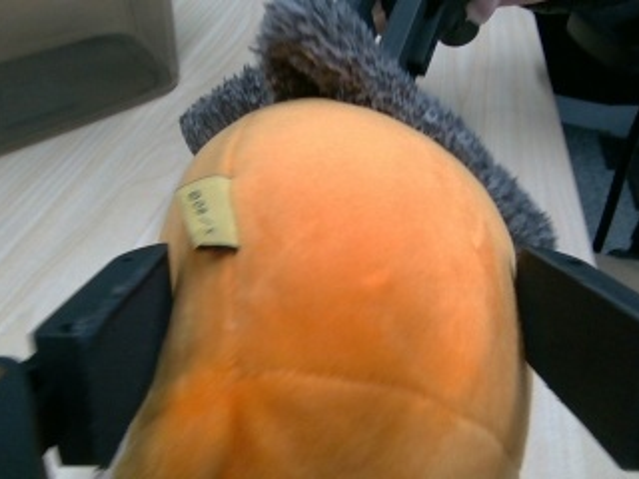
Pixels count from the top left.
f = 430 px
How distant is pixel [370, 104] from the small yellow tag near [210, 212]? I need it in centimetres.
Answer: 7.0 centimetres
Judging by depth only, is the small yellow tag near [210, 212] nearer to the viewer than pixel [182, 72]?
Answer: yes
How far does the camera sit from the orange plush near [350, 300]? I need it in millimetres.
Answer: 75 millimetres
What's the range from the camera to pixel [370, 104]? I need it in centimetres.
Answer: 13.2 centimetres
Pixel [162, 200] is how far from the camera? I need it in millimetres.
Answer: 241 millimetres
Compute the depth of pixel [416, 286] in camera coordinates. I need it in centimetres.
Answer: 7.8 centimetres
